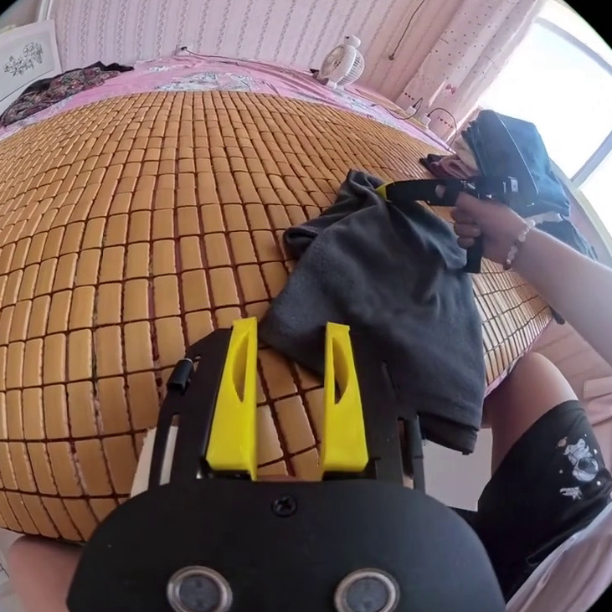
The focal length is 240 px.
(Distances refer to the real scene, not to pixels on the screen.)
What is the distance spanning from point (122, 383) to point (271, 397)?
115 mm

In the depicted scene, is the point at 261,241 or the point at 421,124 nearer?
the point at 261,241

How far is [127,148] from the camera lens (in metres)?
0.26

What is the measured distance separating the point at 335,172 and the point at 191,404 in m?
0.42

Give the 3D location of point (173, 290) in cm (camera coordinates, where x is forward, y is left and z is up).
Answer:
(18.5, 11.4, 1.5)

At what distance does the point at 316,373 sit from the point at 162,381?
0.12 meters

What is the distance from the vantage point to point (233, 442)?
0.202ft

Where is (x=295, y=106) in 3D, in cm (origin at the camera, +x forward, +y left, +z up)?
(54.6, 2.2, 58.1)

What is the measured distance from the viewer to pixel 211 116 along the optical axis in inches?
14.87

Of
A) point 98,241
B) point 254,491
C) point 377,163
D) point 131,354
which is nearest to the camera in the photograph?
point 254,491

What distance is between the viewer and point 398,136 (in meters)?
0.73

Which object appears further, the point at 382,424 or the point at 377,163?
the point at 377,163

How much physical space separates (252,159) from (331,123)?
0.39 m

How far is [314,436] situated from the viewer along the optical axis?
165 mm

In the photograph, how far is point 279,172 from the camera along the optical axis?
0.32 meters

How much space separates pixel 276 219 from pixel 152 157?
22.4 cm

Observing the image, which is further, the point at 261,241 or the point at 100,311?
the point at 261,241

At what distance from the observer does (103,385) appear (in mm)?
128

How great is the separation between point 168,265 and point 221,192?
12.3cm

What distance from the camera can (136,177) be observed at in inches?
9.24

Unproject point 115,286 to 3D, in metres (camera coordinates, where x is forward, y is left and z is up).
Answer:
(0.166, 0.167, 0.019)

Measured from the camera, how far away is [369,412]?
2.92 inches

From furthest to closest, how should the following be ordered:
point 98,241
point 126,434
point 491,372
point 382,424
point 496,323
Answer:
point 496,323, point 491,372, point 98,241, point 126,434, point 382,424
